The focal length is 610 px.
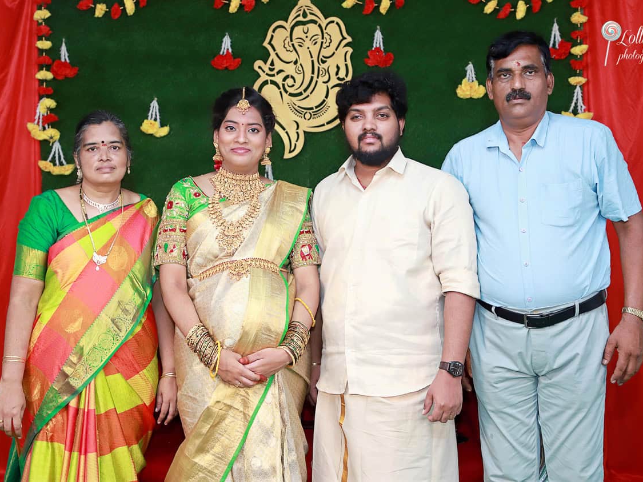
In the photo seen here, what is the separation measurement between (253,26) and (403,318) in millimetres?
1829

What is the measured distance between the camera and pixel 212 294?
2.08 m

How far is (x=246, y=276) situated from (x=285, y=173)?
116 centimetres

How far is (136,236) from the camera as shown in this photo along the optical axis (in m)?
2.34

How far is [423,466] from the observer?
200cm

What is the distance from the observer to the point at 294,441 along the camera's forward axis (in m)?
2.08

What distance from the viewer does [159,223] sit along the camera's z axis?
7.75 ft

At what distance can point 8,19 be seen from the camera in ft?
10.1

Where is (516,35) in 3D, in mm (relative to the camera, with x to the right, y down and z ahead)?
(693, -730, 2181)

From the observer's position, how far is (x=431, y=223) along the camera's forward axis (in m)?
2.06

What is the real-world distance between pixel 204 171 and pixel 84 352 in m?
1.28

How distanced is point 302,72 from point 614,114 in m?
1.52

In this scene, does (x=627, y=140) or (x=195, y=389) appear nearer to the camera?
(x=195, y=389)

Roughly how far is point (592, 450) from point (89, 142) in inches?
83.8

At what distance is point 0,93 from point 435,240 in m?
2.36

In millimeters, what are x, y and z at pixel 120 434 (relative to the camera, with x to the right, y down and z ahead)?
(-715, 690, 2189)

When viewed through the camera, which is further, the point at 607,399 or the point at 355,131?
the point at 607,399

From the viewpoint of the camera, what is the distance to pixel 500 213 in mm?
2144

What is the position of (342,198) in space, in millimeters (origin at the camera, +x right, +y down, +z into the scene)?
(76, -152, 2193)

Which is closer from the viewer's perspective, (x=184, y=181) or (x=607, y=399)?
(x=184, y=181)

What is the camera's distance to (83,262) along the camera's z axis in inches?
88.4
